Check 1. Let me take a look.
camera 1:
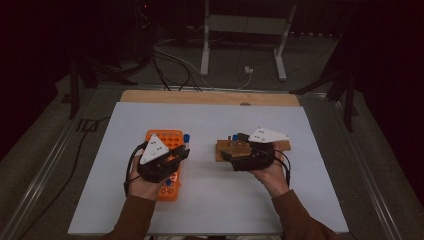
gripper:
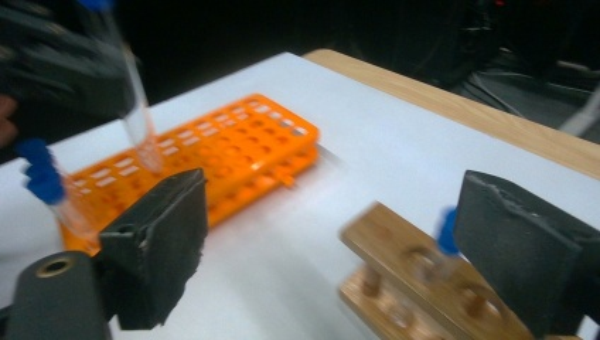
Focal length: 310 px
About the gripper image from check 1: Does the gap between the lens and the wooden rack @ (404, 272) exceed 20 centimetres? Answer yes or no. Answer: No
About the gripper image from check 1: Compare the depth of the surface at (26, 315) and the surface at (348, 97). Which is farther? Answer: surface at (348, 97)
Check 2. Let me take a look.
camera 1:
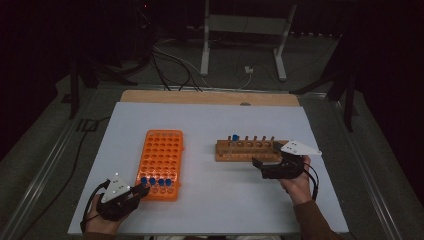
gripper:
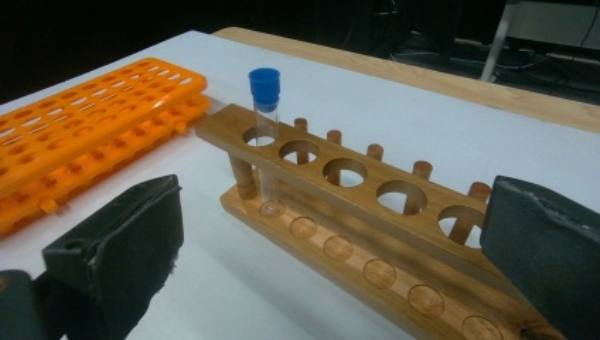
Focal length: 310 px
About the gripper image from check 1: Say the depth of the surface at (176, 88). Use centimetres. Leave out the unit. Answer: 109.1
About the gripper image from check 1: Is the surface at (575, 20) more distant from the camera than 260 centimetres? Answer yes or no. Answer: No
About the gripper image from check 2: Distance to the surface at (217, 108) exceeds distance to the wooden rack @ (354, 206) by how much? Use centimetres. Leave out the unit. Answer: 23.8
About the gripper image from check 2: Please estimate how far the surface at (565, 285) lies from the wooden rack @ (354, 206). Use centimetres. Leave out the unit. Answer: 8.5
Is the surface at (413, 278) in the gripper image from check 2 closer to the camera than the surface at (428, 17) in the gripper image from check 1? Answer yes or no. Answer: Yes
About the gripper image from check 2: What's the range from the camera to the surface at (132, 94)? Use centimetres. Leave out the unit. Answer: 32.7
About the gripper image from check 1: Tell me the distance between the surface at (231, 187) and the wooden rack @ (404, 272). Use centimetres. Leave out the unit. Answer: 16.9
